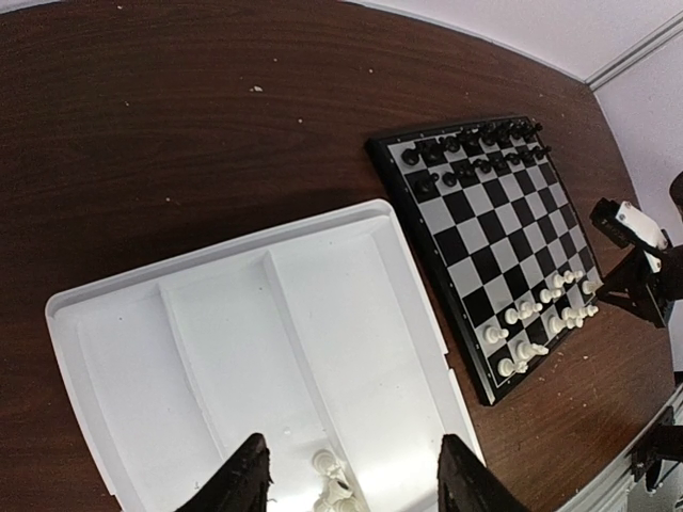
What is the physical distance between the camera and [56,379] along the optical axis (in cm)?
19.6

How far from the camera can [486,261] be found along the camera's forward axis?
0.342 metres

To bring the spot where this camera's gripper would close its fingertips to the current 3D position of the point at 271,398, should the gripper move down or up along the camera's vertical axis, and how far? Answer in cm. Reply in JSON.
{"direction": "down", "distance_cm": 4.6}

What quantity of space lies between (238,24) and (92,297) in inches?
12.75

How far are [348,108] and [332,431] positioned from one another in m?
0.303

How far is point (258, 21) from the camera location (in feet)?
1.104

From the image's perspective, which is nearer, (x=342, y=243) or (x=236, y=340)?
(x=236, y=340)

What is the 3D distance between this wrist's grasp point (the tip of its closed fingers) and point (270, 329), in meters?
0.183

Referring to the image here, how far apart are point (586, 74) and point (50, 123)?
970 mm

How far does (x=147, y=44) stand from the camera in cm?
28.1

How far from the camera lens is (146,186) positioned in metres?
0.256

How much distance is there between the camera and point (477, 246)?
34.3cm

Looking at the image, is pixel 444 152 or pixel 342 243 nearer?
pixel 342 243

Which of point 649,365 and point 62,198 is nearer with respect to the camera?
point 62,198

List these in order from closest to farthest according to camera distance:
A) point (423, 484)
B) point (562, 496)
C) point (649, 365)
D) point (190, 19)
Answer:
point (423, 484) < point (190, 19) < point (562, 496) < point (649, 365)

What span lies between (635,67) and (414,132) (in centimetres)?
70.4

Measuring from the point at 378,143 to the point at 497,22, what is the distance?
0.410 m

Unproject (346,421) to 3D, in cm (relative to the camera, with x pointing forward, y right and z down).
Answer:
(26.8, -0.4, 12.4)

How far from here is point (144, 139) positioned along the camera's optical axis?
263 millimetres

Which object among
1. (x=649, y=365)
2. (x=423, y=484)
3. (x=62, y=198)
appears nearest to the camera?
(x=62, y=198)

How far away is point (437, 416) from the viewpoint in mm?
297

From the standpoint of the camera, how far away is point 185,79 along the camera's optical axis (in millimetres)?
288

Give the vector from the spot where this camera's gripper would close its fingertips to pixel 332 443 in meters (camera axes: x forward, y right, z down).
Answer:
(0.163, -0.016, 0.084)

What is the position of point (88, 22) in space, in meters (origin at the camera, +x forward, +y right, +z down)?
(0.260, -0.291, -0.270)

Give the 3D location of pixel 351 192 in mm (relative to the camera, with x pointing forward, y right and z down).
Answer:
(323, 0, -67)

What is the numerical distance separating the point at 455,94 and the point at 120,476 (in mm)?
524

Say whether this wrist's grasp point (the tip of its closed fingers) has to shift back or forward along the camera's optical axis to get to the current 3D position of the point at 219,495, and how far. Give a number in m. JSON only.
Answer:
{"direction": "back", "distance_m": 0.032}
